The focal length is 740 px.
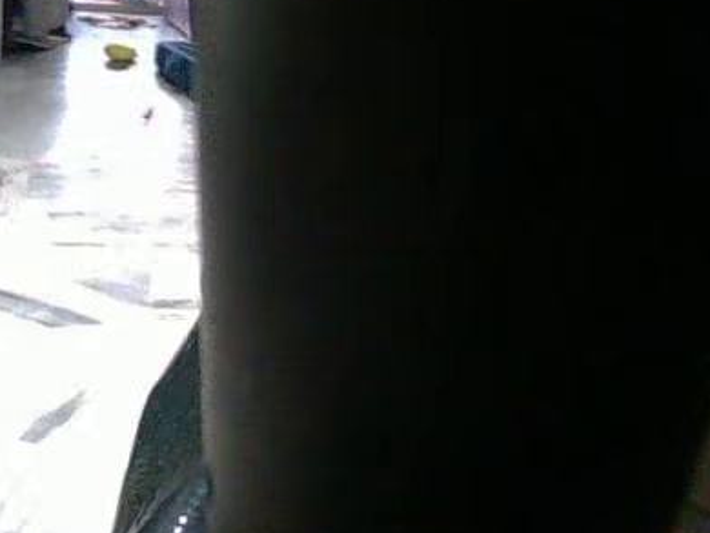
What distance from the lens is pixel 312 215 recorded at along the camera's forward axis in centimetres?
6.5

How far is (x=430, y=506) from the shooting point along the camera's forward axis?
75 millimetres

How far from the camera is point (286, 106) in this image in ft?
0.201

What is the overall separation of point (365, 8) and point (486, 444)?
0.041m

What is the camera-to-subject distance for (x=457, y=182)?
6.4cm

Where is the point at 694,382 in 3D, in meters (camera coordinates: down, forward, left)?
(0.010, 0.073, -0.031)

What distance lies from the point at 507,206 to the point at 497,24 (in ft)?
0.050

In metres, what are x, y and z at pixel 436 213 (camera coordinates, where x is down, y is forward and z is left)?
(-0.005, 0.065, -0.007)

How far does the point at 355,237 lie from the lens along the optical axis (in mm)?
65

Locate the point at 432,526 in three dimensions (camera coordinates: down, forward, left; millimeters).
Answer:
(25, 76, -7)

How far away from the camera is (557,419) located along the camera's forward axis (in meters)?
0.072

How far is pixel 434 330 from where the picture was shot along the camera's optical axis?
0.224 feet

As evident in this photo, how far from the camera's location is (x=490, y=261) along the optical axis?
66 mm

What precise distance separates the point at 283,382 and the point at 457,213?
23mm

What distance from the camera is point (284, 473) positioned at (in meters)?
0.076

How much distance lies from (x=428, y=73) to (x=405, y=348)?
0.024 m
